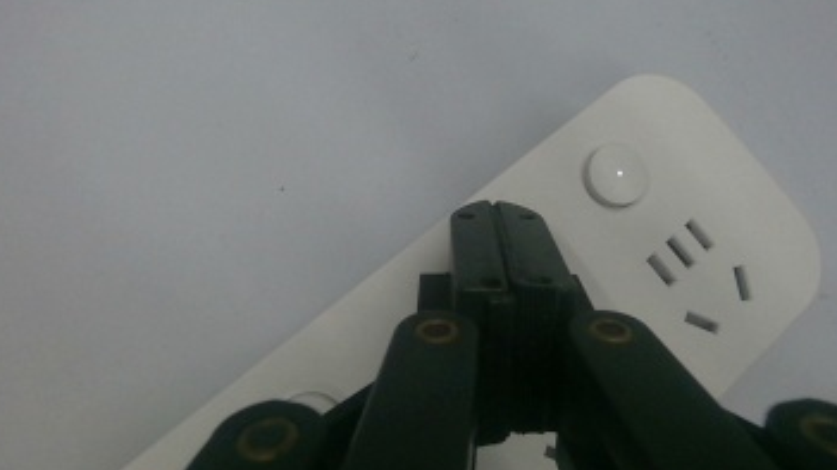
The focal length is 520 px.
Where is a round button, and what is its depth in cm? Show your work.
Pixel: (614, 172)
Edges: (594, 153), (638, 197)
Span in the image = √((638 − 594)² + (197 − 153)²) = 62 px
Actual span ≈ 1.5 cm
Depth = focal length × actual span ÷ span in the image = 520 × 1.5 ÷ 62 = 12.6 cm
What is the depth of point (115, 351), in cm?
12.9
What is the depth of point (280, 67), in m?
0.150
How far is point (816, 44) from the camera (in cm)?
17.7
